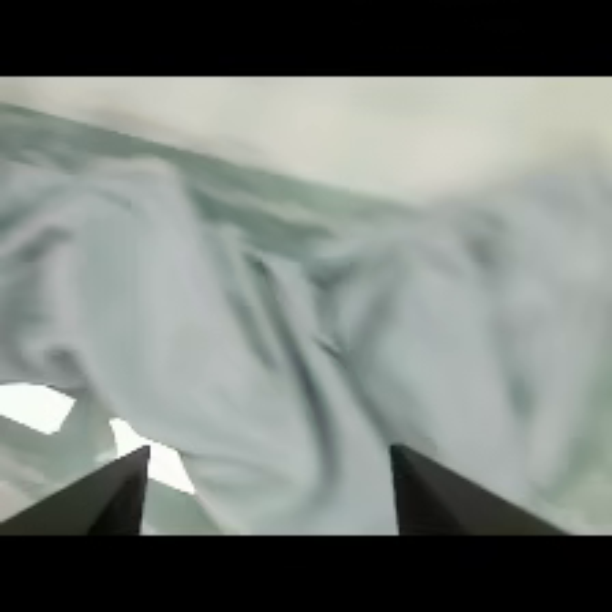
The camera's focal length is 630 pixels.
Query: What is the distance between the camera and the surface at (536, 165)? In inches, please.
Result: 11.1 inches
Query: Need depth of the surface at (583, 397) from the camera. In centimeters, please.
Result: 29.0 centimeters
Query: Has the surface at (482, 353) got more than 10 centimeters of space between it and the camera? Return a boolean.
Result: True
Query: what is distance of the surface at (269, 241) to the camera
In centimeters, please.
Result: 35.0 centimeters
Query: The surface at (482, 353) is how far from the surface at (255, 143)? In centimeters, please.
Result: 16.3 centimeters
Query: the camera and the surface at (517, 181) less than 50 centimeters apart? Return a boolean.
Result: True
